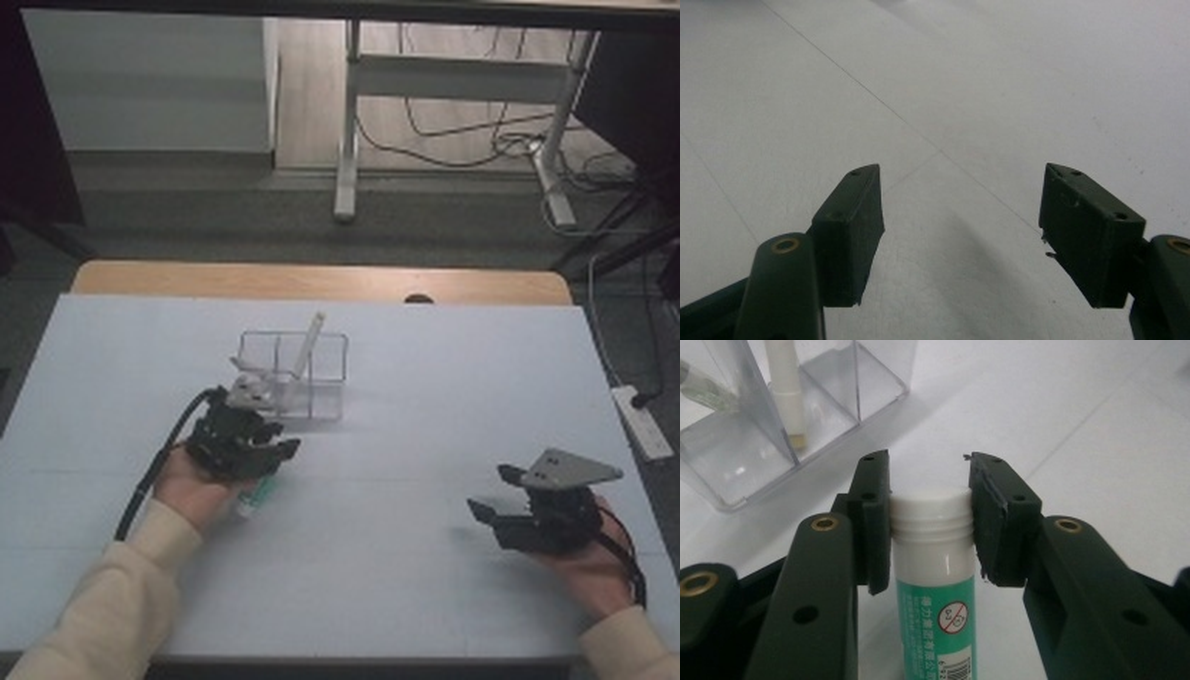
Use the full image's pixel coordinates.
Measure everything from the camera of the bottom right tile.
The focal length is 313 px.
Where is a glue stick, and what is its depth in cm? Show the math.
Position in the image: (935, 579)
Endpoints: (897, 588), (973, 583)
Span in pixels = sqrt((973 - 897)^2 + (588 - 583)^2) = 76 px
Physical span ≈ 2.5 cm
Depth = focal length * physical span / span in pixels = 313 * 2.5 / 76 = 10.3 cm
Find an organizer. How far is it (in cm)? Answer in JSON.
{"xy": [820, 422], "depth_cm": 16.9}
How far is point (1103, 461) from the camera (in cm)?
18.4
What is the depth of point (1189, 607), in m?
0.062
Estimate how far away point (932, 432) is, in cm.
18.0
